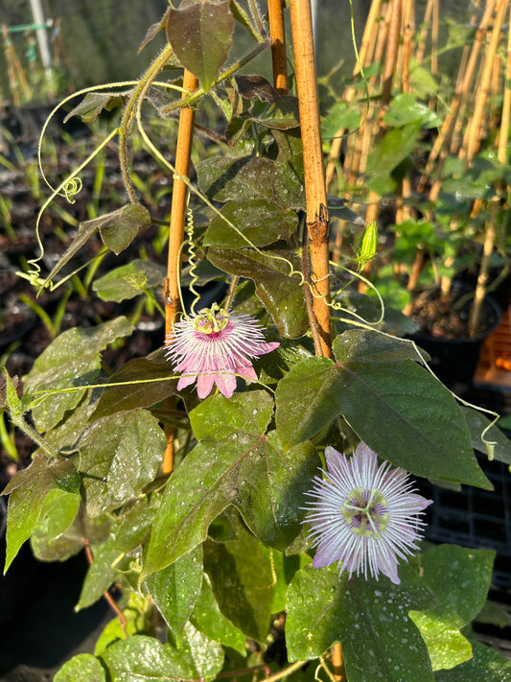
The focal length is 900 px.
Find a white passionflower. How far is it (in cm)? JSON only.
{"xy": [363, 514], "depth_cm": 50.2}
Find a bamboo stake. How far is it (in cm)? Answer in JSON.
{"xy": [176, 239], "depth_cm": 55.7}
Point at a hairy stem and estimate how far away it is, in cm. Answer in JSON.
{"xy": [130, 118], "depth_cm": 50.6}
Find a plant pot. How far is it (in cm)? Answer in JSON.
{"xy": [458, 348], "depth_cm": 116.7}
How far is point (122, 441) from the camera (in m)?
0.554
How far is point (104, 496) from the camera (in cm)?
54.5
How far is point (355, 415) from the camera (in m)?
0.479
